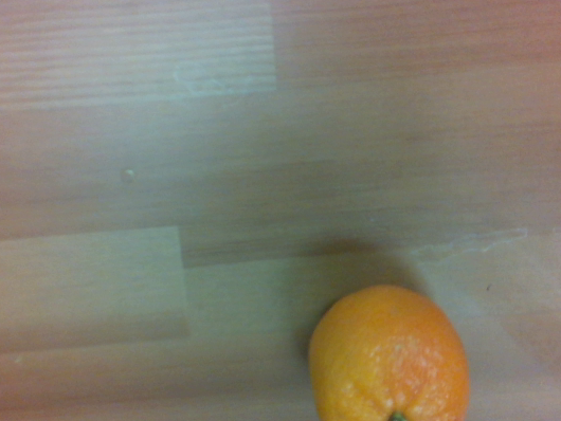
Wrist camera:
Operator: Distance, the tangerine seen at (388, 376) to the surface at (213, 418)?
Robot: The distance is about 7.3 cm.
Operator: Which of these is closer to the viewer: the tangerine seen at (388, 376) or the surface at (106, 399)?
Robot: The nearer one is the tangerine seen at (388, 376).
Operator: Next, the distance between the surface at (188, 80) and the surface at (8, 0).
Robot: The distance is about 5.8 cm.
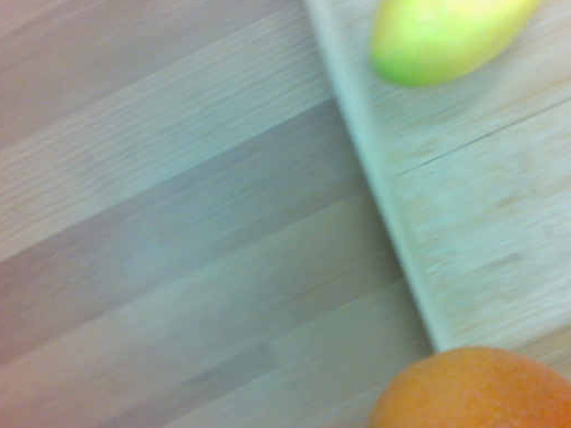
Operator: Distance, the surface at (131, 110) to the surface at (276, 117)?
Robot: The distance is about 6.1 cm.
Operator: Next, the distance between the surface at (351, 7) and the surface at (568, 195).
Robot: The distance is about 11.4 cm.
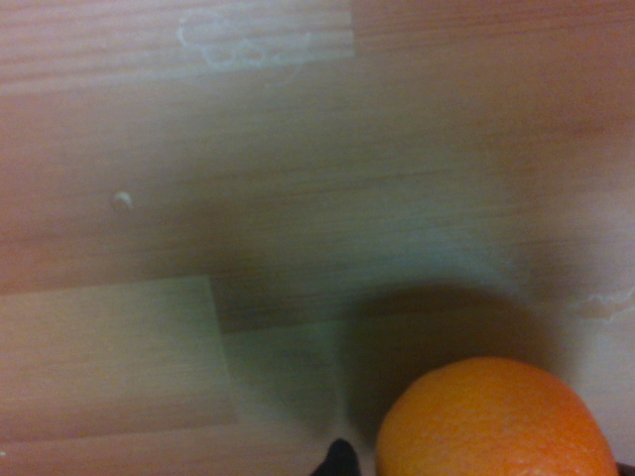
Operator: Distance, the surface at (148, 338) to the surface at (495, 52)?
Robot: The distance is about 8.8 cm.
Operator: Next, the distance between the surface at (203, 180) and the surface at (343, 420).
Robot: The distance is about 6.3 cm.
